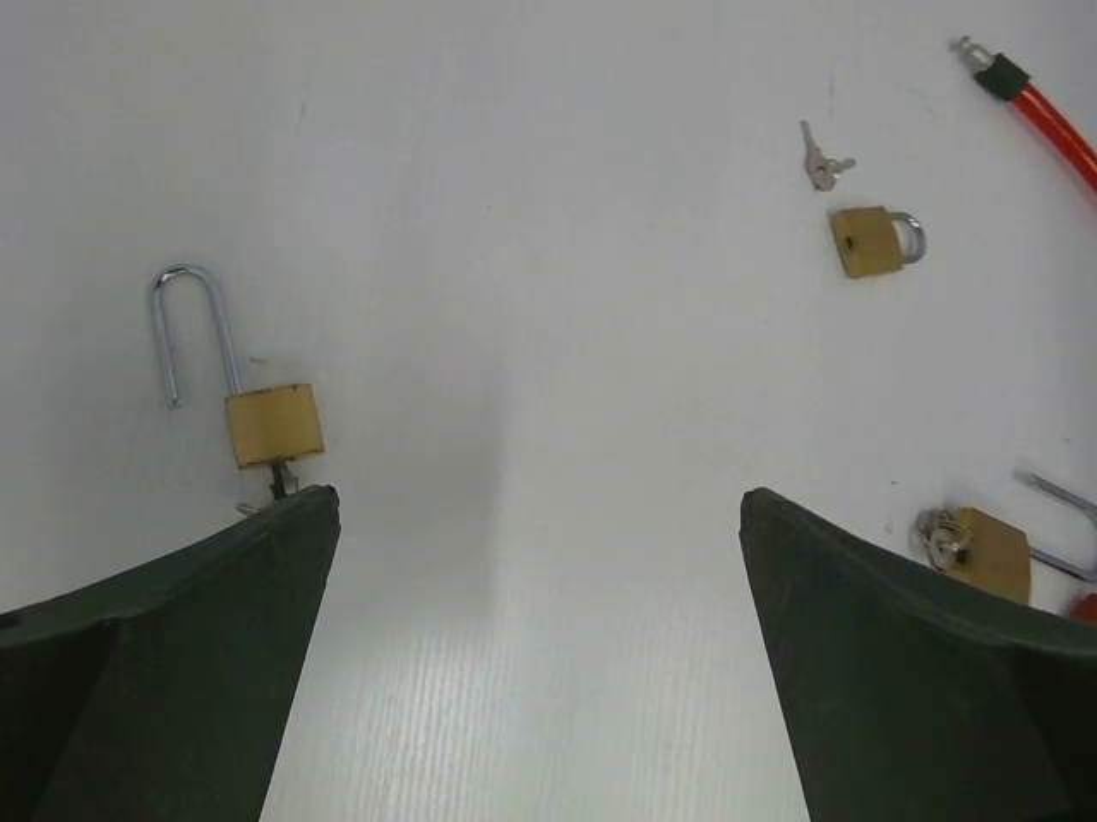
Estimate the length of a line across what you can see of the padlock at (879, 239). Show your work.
Real span ≈ 3.5 cm
Edges: (874, 208), (885, 272)
Span in the image = √((885 - 874)² + (272 - 208)²) = 65 px
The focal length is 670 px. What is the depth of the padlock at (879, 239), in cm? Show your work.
Distance = focal length × real span / span in the image = 670 × 3.5 / 65 = 36.1 cm
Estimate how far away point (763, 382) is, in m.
0.32
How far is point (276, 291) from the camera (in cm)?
25.5
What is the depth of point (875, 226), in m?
0.35
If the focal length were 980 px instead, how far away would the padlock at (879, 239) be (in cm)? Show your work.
Distance = focal length × real span / span in the image = 980 × 3.5 / 65 = 52.8 cm
